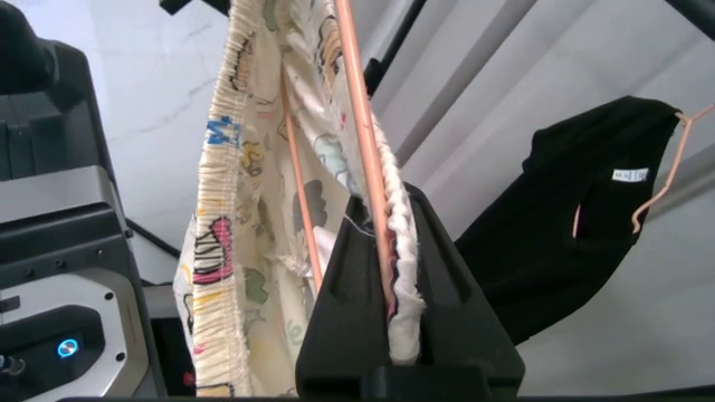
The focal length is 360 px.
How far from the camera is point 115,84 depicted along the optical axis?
1.355 m

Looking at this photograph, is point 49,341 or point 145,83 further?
point 145,83

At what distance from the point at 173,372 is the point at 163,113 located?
99.0 cm

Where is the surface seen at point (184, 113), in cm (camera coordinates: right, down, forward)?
(-66.4, -33.9, 139.8)

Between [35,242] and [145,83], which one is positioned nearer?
[35,242]

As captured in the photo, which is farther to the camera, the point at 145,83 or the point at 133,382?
the point at 145,83

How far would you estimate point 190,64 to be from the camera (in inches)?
60.78

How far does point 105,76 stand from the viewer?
1356 millimetres

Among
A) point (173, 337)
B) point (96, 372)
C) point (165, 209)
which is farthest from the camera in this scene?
point (165, 209)

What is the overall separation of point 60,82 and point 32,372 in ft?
1.075

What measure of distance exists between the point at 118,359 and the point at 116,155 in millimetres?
1085

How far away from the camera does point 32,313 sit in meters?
0.330

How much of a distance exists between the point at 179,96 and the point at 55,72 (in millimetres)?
1083

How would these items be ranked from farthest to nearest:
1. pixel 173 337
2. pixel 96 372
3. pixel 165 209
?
pixel 165 209, pixel 173 337, pixel 96 372

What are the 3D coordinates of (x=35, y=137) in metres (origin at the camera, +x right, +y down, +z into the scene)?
(-0.361, -0.070, 0.401)

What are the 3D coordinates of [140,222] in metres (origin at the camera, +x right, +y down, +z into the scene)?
(-0.673, 0.070, 1.120)

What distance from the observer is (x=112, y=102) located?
4.285ft

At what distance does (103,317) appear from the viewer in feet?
1.128

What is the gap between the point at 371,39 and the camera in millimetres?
1259

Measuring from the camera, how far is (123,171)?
118.0 centimetres

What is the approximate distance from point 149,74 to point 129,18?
1.169ft

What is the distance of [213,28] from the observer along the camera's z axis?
67.70 inches

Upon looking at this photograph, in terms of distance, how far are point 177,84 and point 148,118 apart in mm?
219
